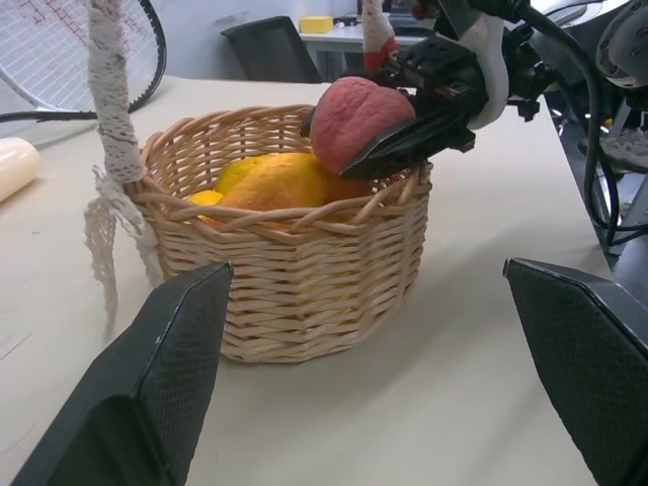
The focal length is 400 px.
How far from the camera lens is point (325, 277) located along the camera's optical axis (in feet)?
0.665

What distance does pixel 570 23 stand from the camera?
0.250 meters

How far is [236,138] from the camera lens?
0.336m

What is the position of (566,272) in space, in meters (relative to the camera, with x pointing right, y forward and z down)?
(0.050, 0.081, 0.006)

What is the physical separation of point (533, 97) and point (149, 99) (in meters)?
0.714

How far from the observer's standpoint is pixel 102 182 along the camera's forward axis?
19.3 cm

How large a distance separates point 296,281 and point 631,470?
15.1 centimetres

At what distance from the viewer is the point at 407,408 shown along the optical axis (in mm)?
222

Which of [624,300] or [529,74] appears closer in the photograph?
[624,300]

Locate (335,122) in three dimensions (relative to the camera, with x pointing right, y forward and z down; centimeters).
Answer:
(0.7, 22.5, -7.0)

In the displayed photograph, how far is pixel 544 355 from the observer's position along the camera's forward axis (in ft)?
0.283

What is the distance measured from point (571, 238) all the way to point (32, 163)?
0.612 metres

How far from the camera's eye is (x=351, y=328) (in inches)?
9.16

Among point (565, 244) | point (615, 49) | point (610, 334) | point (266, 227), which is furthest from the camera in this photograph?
point (565, 244)

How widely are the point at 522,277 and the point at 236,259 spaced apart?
12.9 centimetres

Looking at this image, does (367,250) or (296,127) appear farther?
(296,127)

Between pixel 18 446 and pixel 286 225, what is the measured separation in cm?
19.6

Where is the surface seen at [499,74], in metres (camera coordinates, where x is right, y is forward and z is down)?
(0.099, 0.221, -0.096)

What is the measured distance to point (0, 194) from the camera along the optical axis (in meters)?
0.455

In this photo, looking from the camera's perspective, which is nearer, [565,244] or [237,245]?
[237,245]

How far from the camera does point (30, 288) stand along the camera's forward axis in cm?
32.7

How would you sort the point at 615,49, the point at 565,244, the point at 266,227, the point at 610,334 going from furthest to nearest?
the point at 565,244 → the point at 615,49 → the point at 266,227 → the point at 610,334

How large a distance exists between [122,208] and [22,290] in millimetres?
210
